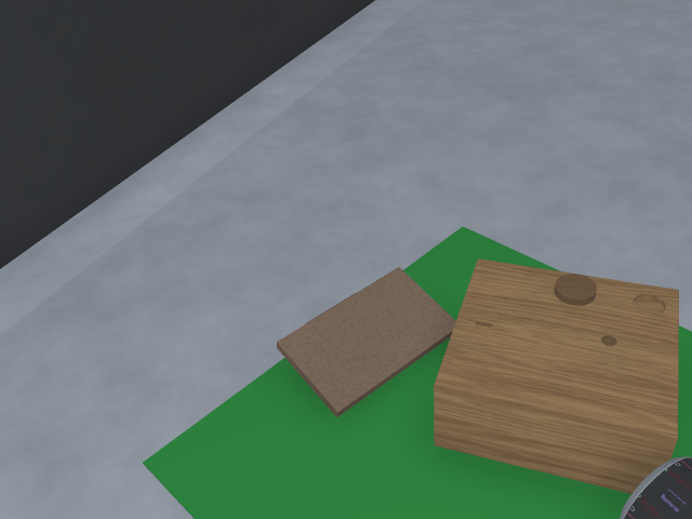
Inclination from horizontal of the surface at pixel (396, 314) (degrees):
16 degrees
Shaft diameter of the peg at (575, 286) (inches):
1.2 inches
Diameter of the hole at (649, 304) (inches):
0.9 inches
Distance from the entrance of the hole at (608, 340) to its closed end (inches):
0.3 inches
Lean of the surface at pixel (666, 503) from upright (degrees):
57 degrees
